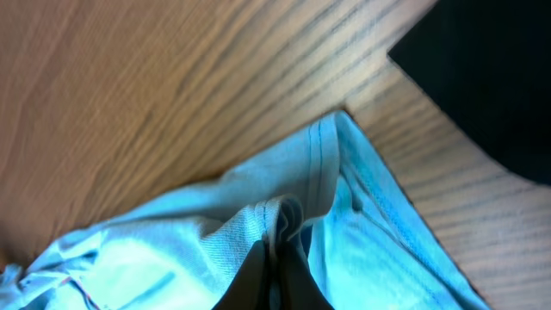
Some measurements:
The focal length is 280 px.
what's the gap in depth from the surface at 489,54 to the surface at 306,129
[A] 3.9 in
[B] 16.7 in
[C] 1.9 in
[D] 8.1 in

[C] 1.9 in

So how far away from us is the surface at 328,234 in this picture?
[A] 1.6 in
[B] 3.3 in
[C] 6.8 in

[C] 6.8 in

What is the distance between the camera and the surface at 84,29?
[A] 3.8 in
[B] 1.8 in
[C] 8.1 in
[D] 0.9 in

[C] 8.1 in

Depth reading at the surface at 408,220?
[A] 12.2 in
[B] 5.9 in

[B] 5.9 in

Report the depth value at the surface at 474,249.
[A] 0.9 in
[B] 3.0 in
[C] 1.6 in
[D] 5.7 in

[D] 5.7 in

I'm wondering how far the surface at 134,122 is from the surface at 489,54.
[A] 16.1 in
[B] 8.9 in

[B] 8.9 in

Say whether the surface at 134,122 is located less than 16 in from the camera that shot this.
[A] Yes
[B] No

[A] Yes

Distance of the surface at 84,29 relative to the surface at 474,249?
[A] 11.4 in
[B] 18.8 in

[A] 11.4 in

